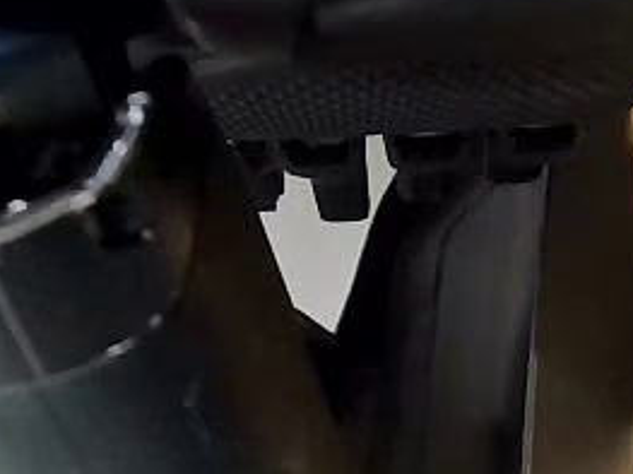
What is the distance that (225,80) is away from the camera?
64 mm

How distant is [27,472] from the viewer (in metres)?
0.055

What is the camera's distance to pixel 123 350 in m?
0.052

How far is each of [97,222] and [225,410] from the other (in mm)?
17

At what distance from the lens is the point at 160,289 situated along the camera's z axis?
5.3cm

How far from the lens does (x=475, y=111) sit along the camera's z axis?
0.235ft

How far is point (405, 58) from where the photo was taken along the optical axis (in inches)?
2.41

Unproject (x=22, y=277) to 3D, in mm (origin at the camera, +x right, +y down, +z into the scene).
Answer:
(-20, 3, 50)

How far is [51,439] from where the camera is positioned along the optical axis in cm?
5.4

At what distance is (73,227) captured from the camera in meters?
0.050

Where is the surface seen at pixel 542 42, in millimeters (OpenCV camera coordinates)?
(17, -15, 59)

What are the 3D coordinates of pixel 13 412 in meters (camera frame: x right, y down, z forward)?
(-0.022, 0.013, 0.053)

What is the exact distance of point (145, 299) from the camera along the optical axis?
5.2cm
